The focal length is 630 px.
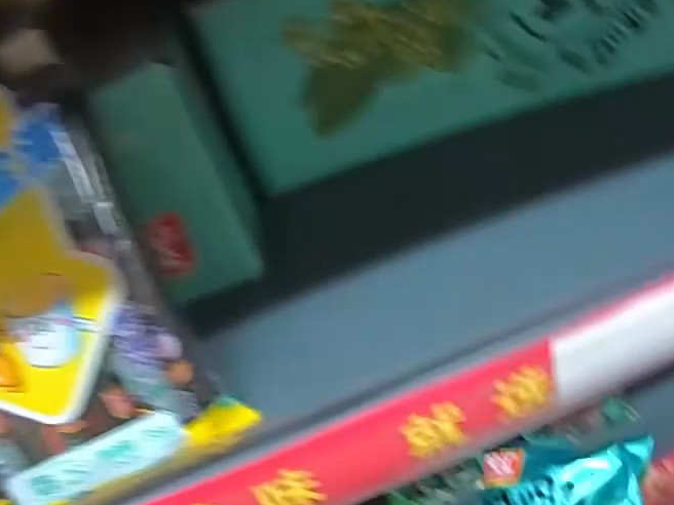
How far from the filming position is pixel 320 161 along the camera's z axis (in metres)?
0.334

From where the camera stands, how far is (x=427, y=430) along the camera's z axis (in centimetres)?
24.7

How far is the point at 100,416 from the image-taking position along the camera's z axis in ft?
0.730

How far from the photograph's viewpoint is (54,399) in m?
0.216

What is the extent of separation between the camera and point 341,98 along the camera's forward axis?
0.316 metres

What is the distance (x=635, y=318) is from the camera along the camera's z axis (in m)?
0.245

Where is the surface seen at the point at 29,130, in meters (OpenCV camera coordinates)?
(-0.105, -0.044, 0.196)

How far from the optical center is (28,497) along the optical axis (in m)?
0.226

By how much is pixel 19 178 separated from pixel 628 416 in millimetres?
438

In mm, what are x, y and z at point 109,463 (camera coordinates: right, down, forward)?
(-91, 78, 227)

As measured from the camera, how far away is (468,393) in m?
0.246

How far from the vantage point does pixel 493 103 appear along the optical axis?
0.338 m

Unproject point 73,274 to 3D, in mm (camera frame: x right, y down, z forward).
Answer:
(-92, 5, 208)
